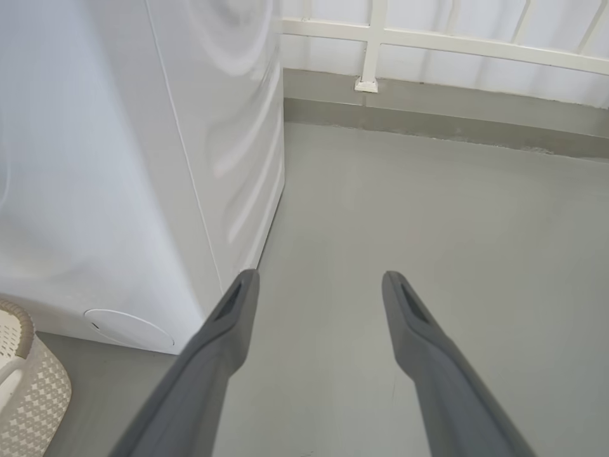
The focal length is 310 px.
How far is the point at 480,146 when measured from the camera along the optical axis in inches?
33.00

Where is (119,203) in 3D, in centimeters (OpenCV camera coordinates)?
(-12.8, -1.7, 21.5)

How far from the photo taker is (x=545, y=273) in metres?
0.539

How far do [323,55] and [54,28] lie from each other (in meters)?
0.916

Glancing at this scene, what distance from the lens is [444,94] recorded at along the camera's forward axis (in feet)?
2.985

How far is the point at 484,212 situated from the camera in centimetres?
65.4

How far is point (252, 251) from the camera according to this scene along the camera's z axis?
496mm

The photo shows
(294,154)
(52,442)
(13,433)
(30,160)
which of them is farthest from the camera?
(294,154)

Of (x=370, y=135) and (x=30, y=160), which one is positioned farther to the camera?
(x=370, y=135)

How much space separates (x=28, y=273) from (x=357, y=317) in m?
0.406

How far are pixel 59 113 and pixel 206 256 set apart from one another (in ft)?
0.574

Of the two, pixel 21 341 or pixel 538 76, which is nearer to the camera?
pixel 21 341

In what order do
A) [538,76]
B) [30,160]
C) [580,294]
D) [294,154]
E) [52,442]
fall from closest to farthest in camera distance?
[30,160]
[52,442]
[580,294]
[294,154]
[538,76]

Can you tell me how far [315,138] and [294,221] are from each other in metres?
0.326

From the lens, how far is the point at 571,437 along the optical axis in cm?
35.5

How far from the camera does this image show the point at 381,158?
31.04 inches

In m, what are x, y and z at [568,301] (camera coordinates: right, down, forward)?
(0.441, 0.122, 0.498)

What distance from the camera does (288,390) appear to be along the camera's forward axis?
0.401 metres

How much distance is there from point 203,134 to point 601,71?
1.060 metres

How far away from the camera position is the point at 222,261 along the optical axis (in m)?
0.361

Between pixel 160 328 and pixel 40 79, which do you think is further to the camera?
pixel 160 328

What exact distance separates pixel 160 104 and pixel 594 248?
77.4cm

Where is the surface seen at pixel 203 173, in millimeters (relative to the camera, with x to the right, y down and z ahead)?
(-90, -49, 278)
